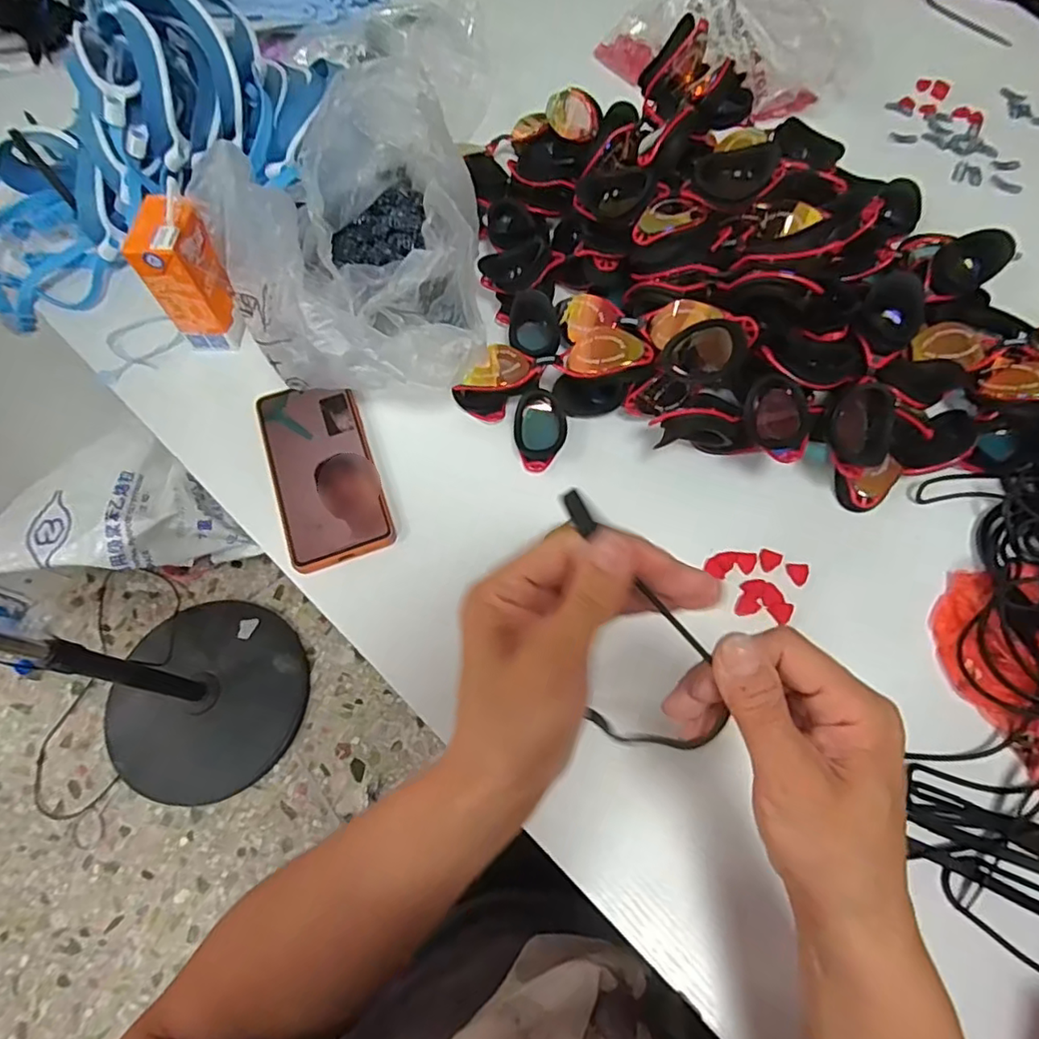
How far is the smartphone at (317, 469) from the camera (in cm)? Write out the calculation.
Opposite edges: (291, 388), (342, 562)
Actual size parallel to the image plane ≈ 14.1 cm
Apparent size = √((342 - 291)² + (562 - 388)²) = 181 px
Focal length ≈ 590 px
Distance = focal length × actual size / apparent size = 590 × 14.1 / 181 = 46.0 cm
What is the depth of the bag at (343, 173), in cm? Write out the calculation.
Opposite edges: (332, 81), (464, 379)
Actual size parallel to the image plane ≈ 26.4 cm
Apparent size = √((464 - 332)² + (379 - 81)²) = 326 px
Distance = focal length × actual size / apparent size = 590 × 26.4 / 326 = 47.8 cm
